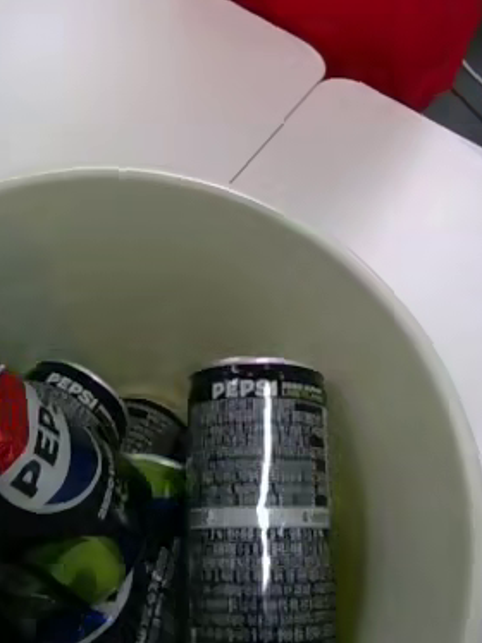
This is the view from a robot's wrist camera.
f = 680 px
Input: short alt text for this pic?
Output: Drink cans in a round bin
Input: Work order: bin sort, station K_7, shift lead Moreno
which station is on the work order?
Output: K_7
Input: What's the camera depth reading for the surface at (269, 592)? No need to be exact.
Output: About 219 mm
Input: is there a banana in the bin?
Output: No
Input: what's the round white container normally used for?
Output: Holding trash or other items
